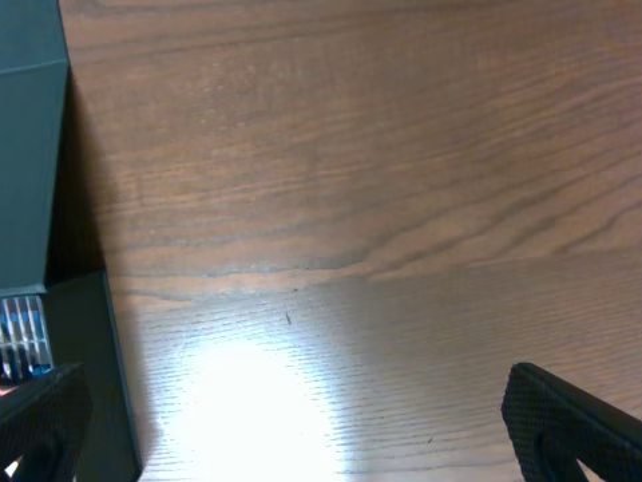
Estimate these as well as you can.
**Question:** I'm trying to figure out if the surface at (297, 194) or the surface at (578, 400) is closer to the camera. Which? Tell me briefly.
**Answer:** The nearer one is the surface at (578, 400).

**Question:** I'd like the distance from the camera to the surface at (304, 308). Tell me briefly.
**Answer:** Around 348 mm.

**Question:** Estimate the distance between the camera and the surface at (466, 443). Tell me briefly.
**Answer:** Estimated at 359 mm.

